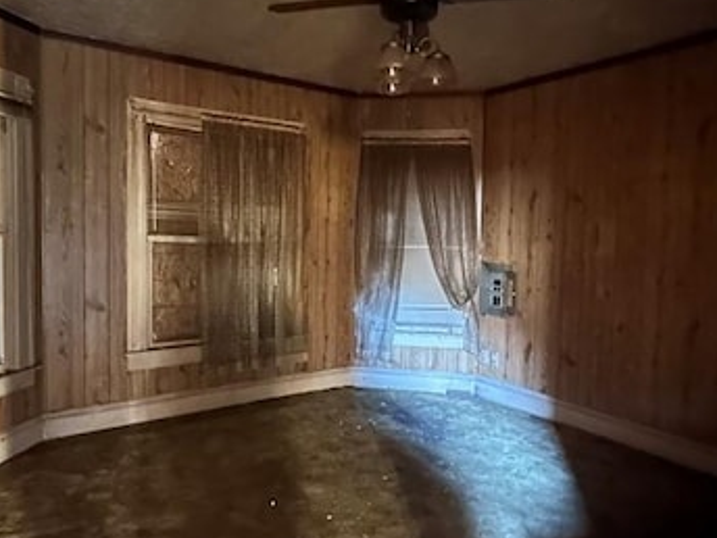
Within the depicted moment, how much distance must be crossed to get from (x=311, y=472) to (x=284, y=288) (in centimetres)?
159

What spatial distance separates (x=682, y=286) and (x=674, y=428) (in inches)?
32.3

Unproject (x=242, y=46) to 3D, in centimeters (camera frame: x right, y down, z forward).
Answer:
(-73, -139, 364)

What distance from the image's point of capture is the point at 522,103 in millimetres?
4208

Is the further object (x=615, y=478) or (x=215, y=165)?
(x=215, y=165)

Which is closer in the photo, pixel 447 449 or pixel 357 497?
pixel 357 497

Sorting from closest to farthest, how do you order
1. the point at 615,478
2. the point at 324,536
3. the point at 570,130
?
1. the point at 324,536
2. the point at 615,478
3. the point at 570,130

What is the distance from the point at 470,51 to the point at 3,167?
2768mm

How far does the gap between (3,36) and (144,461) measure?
7.84ft

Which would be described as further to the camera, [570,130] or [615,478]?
[570,130]

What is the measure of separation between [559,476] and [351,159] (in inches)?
108

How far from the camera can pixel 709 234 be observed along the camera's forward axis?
3.21 meters

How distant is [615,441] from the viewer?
3599 mm

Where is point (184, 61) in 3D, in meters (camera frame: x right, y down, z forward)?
(-1.14, -1.35, 3.80)

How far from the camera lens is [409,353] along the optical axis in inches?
184

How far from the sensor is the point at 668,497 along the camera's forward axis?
2.84 metres

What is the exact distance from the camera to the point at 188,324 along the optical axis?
3.94 metres

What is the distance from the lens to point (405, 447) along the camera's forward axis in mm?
3441

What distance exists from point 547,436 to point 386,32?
269cm

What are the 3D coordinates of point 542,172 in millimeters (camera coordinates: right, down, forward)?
(1302, -681, 4089)

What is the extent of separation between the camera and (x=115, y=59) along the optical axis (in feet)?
11.7

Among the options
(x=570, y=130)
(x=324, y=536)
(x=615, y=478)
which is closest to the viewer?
(x=324, y=536)

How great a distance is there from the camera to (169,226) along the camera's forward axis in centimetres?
382
